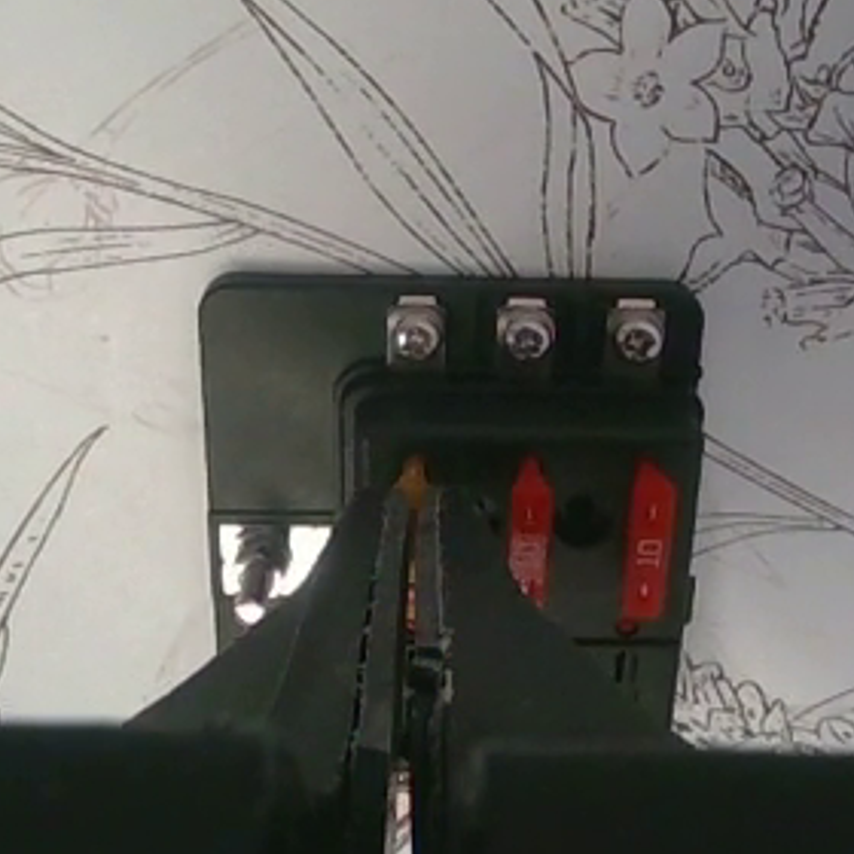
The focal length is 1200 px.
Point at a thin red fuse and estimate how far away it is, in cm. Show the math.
Position in the image: (654, 501)
Endpoints: (640, 622), (659, 470)
Size in the image = sqrt((659 - 640)^2 + (622 - 470)^2) = 153 px
Real size ≈ 2.1 cm
Distance = focal length * real size / size in the image = 1200 * 2.1 / 153 = 16.5 cm
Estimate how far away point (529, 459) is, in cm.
15.9
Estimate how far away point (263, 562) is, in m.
0.176
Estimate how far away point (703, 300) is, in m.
0.172
